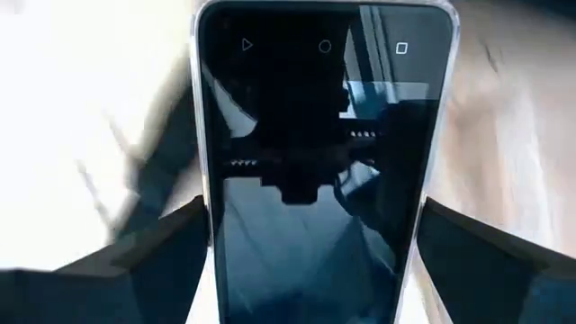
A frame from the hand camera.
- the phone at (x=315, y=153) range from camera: 3 in
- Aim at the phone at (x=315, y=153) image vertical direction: Up
